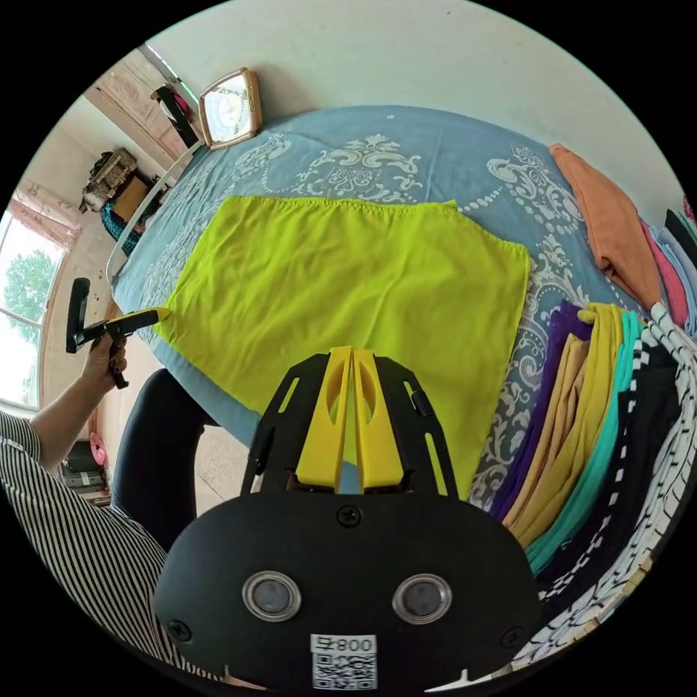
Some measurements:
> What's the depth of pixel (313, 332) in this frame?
11.9 inches
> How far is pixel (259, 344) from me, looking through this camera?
12.4 inches
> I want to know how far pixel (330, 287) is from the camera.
12.3 inches
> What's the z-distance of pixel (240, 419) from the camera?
12.1 inches
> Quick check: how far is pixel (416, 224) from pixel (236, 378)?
14.9 inches
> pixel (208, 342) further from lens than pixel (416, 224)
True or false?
true
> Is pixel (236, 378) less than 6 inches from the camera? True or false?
false
